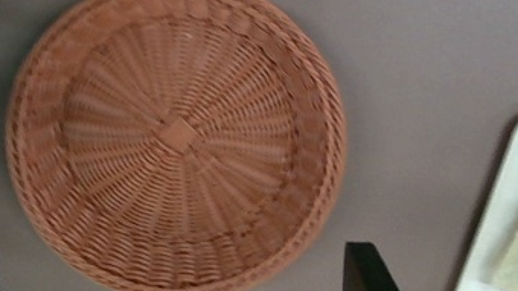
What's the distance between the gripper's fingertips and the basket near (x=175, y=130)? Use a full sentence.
Right now, the basket near (x=175, y=130) is 39.5 cm from the gripper tips.

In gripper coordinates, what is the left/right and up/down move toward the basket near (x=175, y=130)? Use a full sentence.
To line the gripper up with the basket near (x=175, y=130) in its own frame, it should move 2.6 cm to the left and 7.7 cm down.

